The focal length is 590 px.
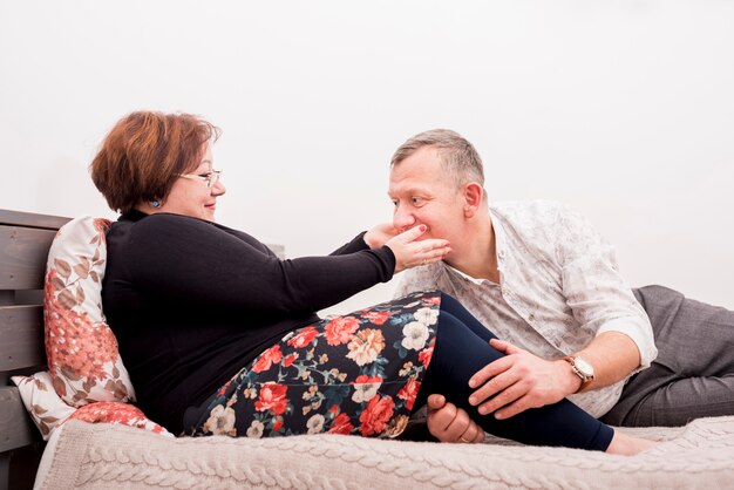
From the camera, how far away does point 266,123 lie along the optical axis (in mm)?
2469

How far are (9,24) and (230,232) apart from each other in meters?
1.02

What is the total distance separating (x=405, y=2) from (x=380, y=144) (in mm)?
646

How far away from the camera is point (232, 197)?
7.82 ft

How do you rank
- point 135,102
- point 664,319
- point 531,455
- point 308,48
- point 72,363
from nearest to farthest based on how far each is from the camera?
point 531,455 < point 72,363 < point 664,319 < point 135,102 < point 308,48

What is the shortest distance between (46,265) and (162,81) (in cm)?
109

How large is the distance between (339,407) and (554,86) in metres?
2.10

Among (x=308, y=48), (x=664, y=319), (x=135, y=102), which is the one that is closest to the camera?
(x=664, y=319)

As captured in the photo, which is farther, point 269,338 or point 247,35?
point 247,35

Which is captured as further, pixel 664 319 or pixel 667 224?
pixel 667 224

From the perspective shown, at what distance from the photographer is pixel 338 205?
2582 millimetres

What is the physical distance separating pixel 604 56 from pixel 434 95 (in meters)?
0.80

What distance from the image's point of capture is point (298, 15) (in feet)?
8.23

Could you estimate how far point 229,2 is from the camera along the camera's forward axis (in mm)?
2363

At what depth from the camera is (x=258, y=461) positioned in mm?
968

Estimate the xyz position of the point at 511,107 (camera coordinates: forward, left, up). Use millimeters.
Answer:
(2688, -660, 628)

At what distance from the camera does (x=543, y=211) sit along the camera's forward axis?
1629 mm

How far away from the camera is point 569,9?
2691 millimetres

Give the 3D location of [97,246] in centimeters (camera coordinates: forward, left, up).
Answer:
(124, 56, 0)

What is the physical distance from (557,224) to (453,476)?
0.88 m

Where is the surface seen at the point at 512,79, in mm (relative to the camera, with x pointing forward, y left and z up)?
(2693, -667, 758)

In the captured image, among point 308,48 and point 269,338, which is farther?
point 308,48

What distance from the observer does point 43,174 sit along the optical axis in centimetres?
176
